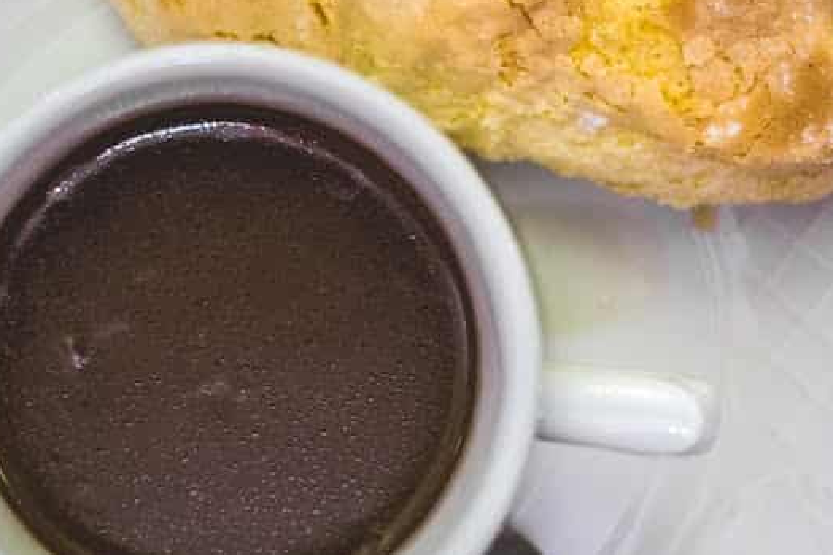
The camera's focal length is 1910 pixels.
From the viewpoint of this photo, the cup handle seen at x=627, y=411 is 0.212 meters away.
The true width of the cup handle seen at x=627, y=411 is 0.009 meters.
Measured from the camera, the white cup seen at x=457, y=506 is 0.223 meters away.
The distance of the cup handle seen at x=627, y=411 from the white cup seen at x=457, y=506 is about 0.024 meters.
